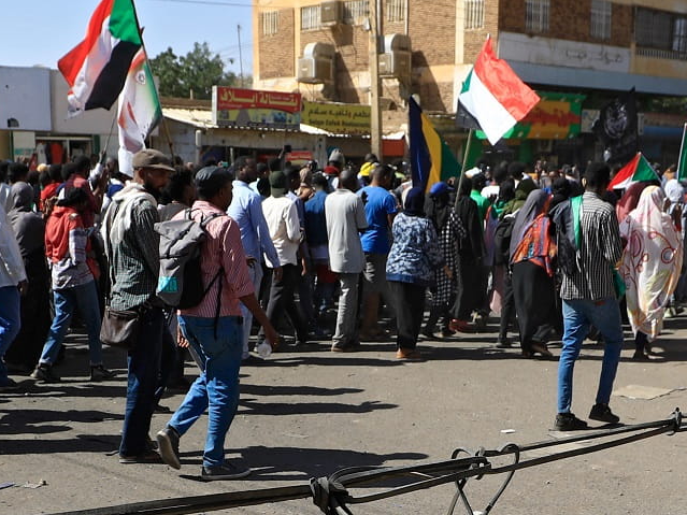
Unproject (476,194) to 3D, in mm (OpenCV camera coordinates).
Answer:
(1561, -735, 12894)

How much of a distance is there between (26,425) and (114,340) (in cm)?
144

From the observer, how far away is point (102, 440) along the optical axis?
7.24 metres

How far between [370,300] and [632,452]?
192 inches

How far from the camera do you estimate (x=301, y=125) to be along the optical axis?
109ft

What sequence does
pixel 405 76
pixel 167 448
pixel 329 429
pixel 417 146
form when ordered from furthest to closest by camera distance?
pixel 405 76 > pixel 417 146 > pixel 329 429 > pixel 167 448

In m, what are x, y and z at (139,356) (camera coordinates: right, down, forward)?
(-1.24, 0.60, 6.53)

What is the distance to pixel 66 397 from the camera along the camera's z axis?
28.3 feet

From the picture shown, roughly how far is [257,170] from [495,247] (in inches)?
159

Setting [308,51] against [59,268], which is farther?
[308,51]

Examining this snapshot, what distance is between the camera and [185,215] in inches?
247

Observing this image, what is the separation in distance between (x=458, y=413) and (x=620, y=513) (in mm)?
2653

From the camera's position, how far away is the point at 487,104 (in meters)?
11.6

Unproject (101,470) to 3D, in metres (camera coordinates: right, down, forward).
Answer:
(-1.47, 1.30, 6.52)

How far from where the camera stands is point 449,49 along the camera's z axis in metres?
35.8

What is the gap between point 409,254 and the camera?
1063cm

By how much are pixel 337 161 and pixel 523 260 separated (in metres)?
3.36

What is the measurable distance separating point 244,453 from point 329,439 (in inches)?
27.9

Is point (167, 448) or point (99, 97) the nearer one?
point (167, 448)

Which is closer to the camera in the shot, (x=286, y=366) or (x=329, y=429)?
(x=329, y=429)

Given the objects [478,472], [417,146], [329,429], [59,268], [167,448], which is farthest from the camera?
[417,146]

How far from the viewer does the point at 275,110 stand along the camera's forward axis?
32.1m

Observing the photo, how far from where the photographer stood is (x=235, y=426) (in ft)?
25.3
